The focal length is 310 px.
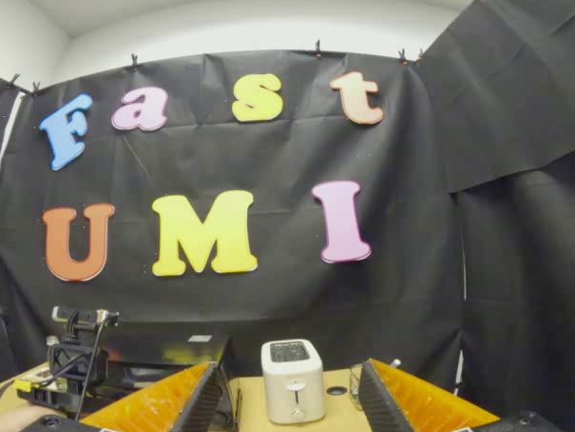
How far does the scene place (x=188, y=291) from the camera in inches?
37.84

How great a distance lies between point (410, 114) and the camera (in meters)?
1.15

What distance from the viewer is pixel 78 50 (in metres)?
1.12

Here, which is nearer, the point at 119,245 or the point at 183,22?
the point at 119,245

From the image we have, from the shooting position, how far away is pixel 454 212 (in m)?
1.06

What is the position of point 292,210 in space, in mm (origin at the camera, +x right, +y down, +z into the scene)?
(17, -21, 1062)

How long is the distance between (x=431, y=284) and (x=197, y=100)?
118.8 cm

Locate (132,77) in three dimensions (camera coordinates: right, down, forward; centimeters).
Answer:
(-65.6, -70.5, 108.9)

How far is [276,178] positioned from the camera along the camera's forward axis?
1.09m

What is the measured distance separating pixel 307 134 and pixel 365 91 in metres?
0.35

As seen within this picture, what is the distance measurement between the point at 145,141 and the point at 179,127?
0.455 ft

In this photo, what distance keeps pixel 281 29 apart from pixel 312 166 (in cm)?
87.4

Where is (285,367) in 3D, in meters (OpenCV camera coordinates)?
(-0.002, 0.339, 0.543)

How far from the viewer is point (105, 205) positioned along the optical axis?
97.7cm

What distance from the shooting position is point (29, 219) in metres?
0.89

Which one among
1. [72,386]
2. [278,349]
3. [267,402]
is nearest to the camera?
[72,386]

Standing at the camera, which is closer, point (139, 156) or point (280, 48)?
point (139, 156)

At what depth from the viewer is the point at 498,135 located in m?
0.77

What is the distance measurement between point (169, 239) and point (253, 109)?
630mm

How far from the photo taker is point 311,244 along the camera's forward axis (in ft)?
3.37

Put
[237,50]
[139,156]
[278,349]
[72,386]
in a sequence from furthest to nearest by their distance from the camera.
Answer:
[237,50], [139,156], [278,349], [72,386]

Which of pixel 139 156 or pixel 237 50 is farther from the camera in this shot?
pixel 237 50

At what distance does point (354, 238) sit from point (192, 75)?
0.98 meters
